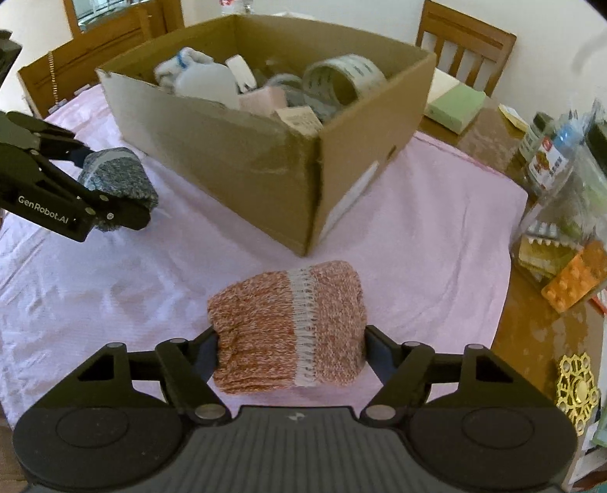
depth reading for the spot at pixel column 392, row 203 = 240 millimetres
range to the spot at pixel column 475, row 66 = 826 millimetres
true distance the spot at pixel column 475, row 66 to the spot at pixel column 392, row 203 = 1086 millimetres
depth reading for the spot at pixel column 236, row 183 = 185 millimetres
nearest to cam (the spot at pixel column 478, row 414|the spot at pixel column 251, row 221) = the spot at pixel column 478, row 414
more remote of the spot at pixel column 436, row 40 and the spot at pixel column 484, row 190 = the spot at pixel column 436, row 40
